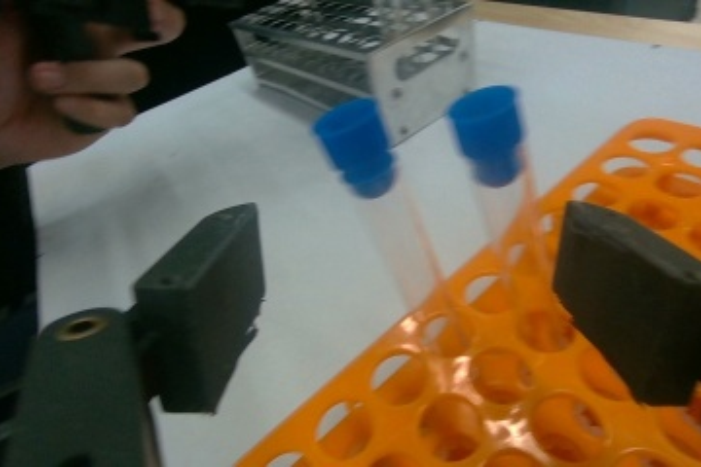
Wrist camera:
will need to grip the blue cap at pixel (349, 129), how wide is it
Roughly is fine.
14 mm
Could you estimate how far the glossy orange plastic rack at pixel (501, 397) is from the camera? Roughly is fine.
130 mm
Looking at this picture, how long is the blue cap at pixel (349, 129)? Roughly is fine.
23 mm
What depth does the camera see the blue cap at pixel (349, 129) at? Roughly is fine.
90 mm
